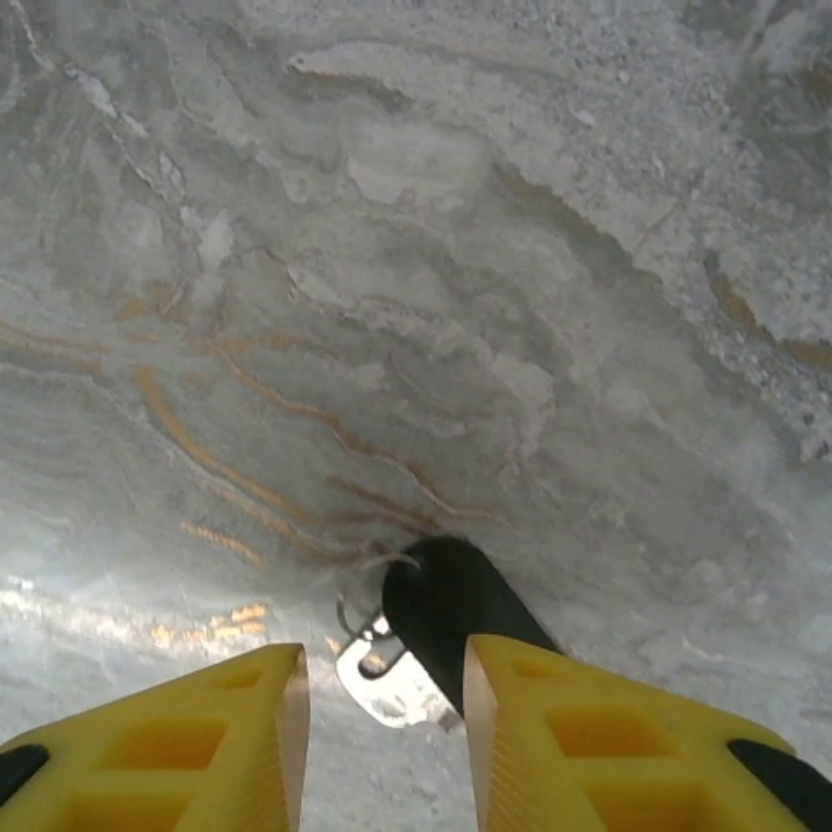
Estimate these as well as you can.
the short metal blade at pixel <444, 598> left-right relation to gripper: right
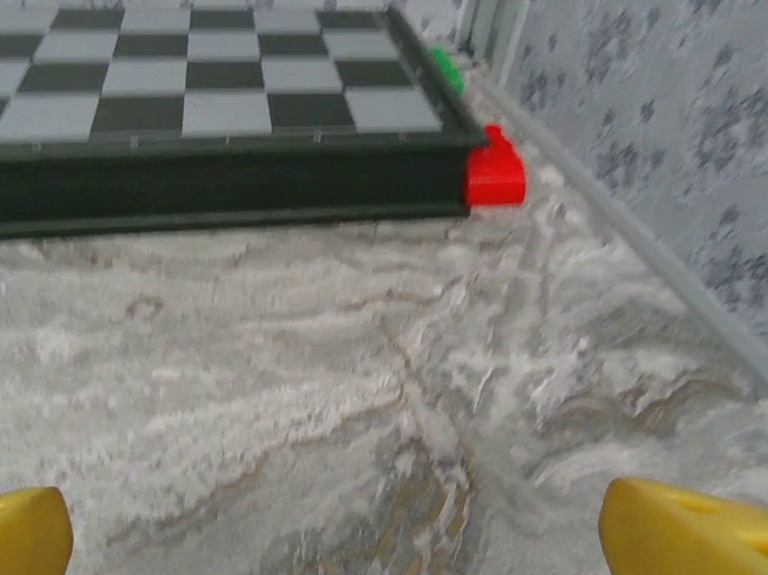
the checkerboard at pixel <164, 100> left-right relation to gripper: left
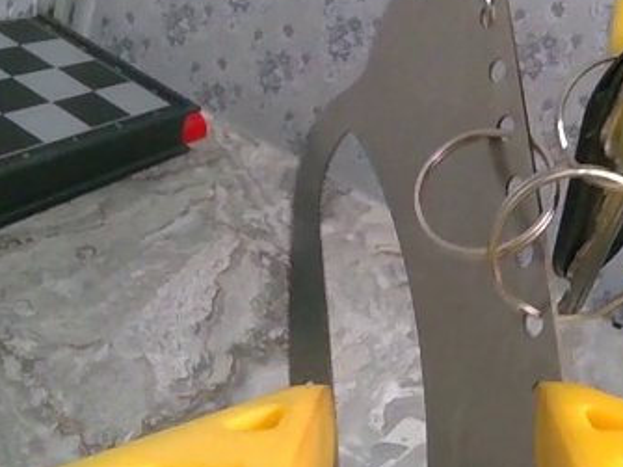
the keys at pixel <590, 209> left-right relation to gripper: right
